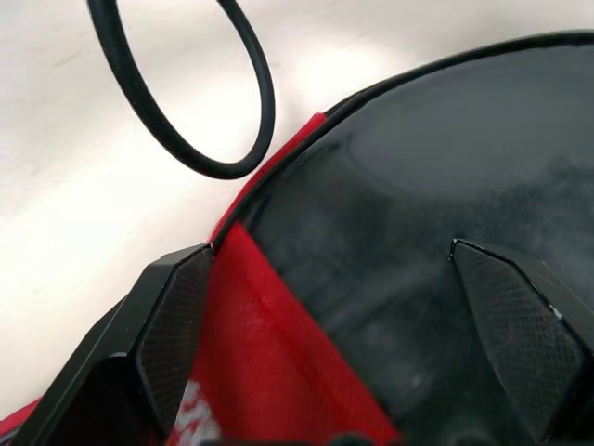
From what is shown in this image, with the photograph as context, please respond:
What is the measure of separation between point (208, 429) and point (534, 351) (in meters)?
0.08

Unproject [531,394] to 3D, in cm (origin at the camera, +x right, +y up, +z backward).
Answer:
(4.5, -3.2, -6.8)

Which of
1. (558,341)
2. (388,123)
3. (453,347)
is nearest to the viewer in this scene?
(558,341)

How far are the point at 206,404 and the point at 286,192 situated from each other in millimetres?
64

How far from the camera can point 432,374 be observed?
8.8 centimetres

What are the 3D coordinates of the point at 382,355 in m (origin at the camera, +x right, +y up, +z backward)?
(0.023, -0.034, -0.093)

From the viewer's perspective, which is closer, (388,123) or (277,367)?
(277,367)

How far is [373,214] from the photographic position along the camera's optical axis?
0.11m

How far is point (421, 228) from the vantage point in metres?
0.11

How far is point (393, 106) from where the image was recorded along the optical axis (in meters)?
0.14

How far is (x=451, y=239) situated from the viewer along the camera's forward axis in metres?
0.11

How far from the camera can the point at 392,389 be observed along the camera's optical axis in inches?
3.47

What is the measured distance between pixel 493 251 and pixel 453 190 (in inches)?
1.34

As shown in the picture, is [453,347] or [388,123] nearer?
[453,347]

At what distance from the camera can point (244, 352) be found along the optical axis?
0.305 feet

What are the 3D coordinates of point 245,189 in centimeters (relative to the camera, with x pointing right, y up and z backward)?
(-1.7, 1.2, -13.0)

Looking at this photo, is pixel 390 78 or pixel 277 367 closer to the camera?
pixel 277 367

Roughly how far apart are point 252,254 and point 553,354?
0.07m

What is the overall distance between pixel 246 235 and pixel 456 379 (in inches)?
2.65

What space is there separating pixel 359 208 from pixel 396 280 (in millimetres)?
25

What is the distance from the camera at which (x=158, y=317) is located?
0.07 meters

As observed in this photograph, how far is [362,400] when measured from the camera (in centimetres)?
8.8

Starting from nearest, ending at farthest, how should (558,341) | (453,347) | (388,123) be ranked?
(558,341) → (453,347) → (388,123)
